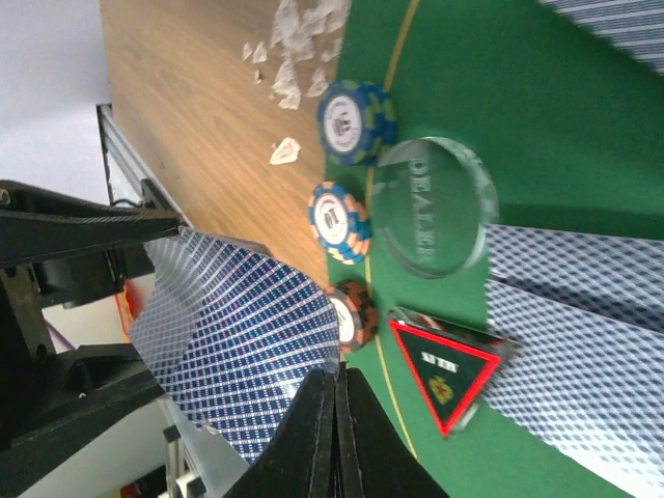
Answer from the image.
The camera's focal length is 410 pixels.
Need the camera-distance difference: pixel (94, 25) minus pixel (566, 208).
42 cm

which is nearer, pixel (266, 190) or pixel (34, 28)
pixel (266, 190)

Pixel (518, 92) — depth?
14 cm

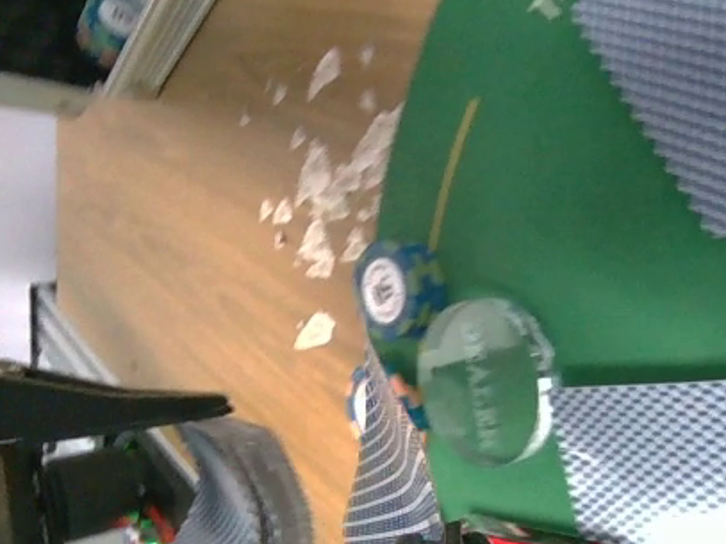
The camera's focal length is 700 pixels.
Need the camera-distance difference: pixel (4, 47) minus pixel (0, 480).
21 cm

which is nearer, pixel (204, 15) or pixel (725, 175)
pixel (725, 175)

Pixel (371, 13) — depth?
30 cm

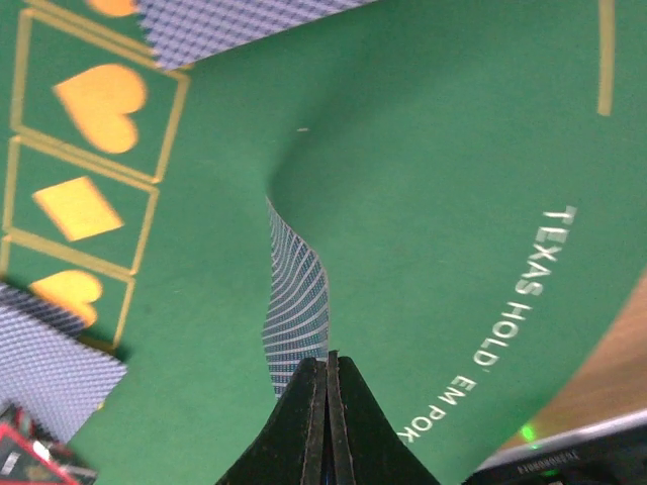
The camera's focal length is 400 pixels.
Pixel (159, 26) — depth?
13 cm

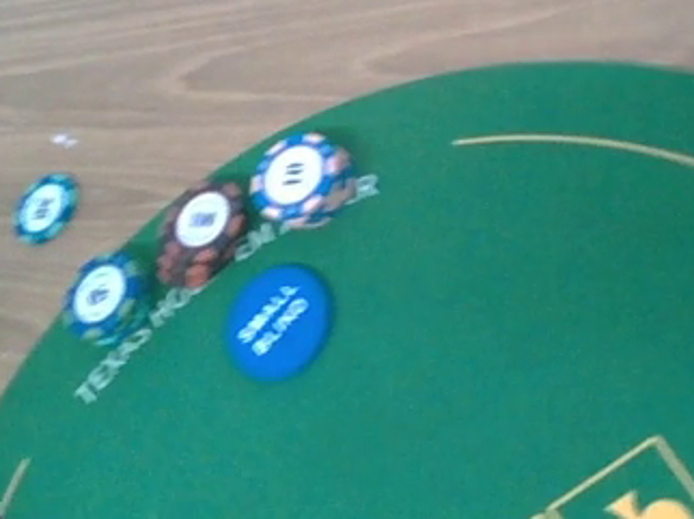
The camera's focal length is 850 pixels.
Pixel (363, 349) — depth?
33 cm

